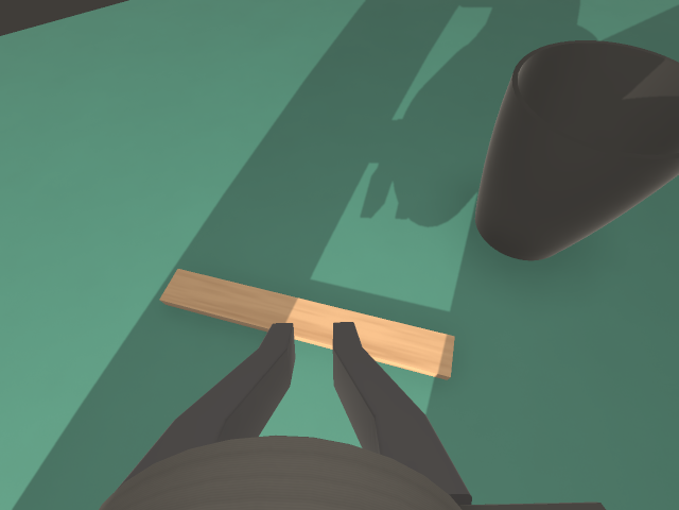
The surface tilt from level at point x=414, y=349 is 0°.
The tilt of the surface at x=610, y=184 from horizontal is 86°.
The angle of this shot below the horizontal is 59°.
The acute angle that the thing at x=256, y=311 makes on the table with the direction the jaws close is 16°.
